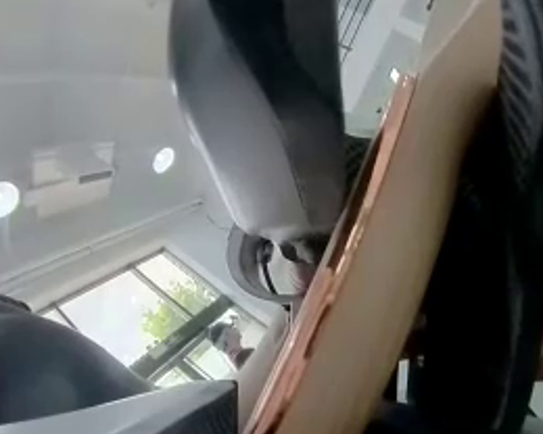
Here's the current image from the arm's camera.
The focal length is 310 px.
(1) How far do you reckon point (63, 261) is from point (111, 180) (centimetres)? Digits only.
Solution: 161.5
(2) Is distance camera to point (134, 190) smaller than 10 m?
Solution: Yes
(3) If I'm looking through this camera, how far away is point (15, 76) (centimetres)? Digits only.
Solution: 344.7
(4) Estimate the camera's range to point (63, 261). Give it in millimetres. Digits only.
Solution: 4486
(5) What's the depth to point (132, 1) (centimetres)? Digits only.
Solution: 431.9
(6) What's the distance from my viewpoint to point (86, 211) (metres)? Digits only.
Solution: 4.963
